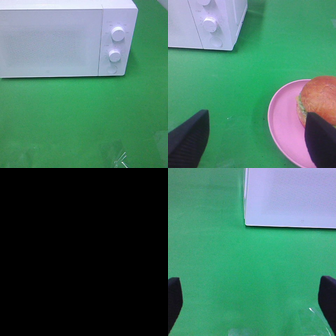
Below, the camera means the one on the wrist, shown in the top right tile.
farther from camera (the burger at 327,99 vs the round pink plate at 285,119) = round pink plate
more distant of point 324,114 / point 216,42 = point 216,42
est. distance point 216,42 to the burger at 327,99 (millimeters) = 356
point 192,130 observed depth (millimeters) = 96
